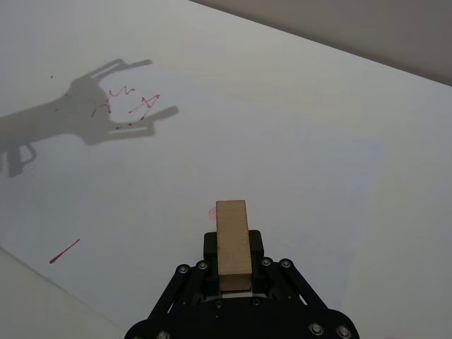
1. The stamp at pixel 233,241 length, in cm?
5.1 cm
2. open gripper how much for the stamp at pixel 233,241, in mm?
18 mm
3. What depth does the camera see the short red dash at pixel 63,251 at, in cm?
17.9 cm
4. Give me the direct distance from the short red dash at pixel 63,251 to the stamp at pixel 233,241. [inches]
4.5 in
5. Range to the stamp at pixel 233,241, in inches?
6.0 in
